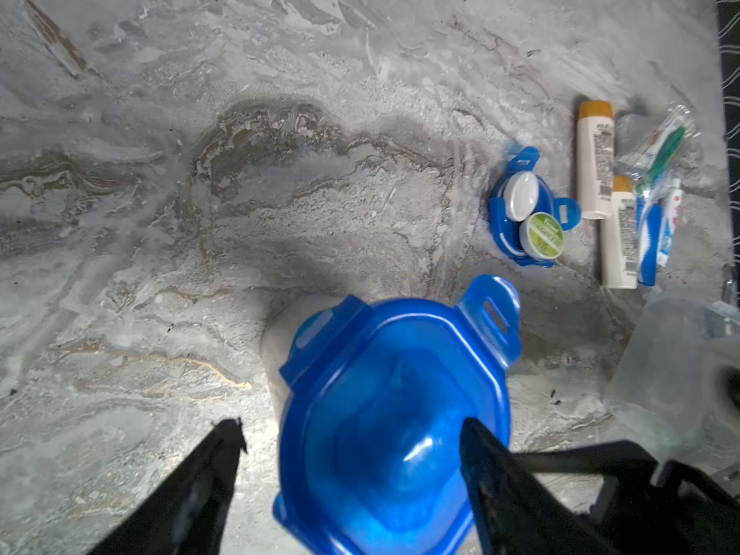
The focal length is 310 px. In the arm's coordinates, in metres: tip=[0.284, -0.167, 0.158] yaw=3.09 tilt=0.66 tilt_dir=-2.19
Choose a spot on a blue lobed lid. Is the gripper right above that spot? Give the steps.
Blue lobed lid: at (394, 408)
Going straight down, the gripper lands at: (343, 429)
Offset right in the picture: about 0.017 m
Offset up in the picture: about 0.005 m
Picture right, in the arm's axes = (cos(yaw), sin(yaw)) = (cos(3.09), sin(3.09)) = (-0.999, 0.052)
Picture up, in the arm's axes = (-sin(yaw), cos(yaw)) = (-0.052, -0.999)
Move = offset right * picture right + offset up * picture up = 0.017 * (-0.999, 0.052) + 0.005 * (-0.052, -0.999) = (-0.017, -0.004) m
Goal = tip + move = (0.284, -0.167) + (-0.017, -0.004) = (0.267, -0.171) m
Distance to move = sqrt((-0.017)^2 + (-0.004)^2) = 0.017 m
Lined up (within 0.02 m)? 0.017 < 0.02, so yes
